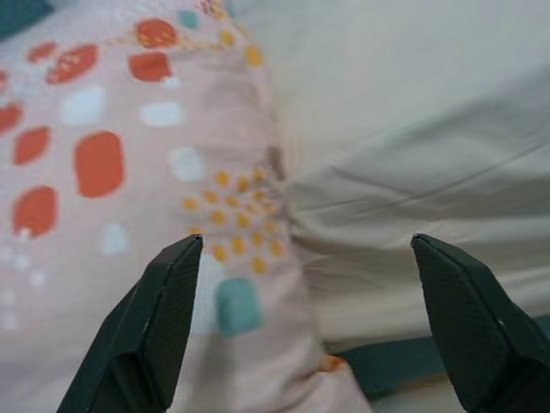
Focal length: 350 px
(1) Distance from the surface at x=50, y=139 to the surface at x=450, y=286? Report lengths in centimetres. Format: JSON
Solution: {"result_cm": 20.3}
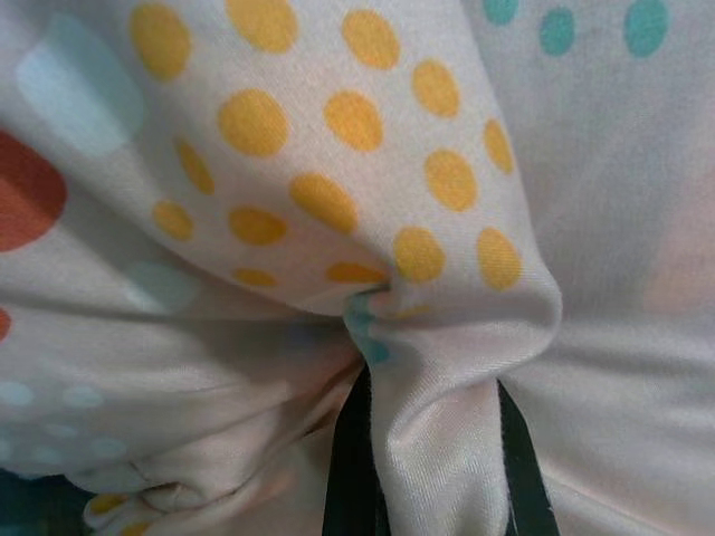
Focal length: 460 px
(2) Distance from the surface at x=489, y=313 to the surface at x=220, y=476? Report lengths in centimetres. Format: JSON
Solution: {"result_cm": 7.5}
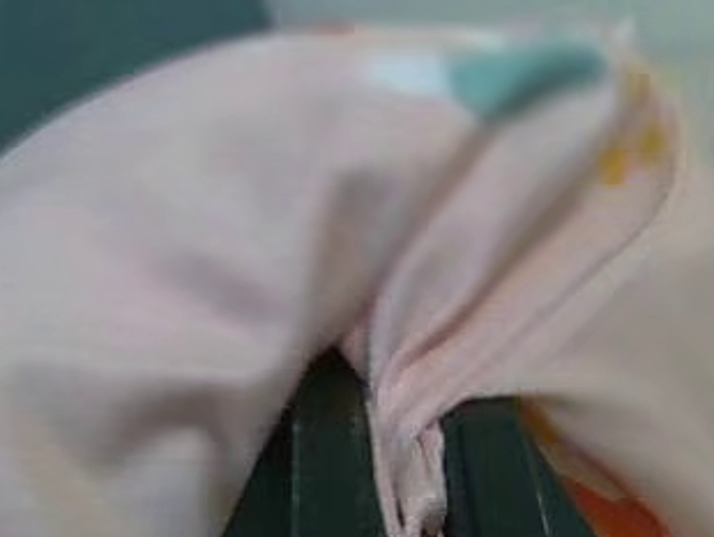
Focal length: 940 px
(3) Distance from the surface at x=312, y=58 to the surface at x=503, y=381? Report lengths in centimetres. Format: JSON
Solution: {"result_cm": 5.1}
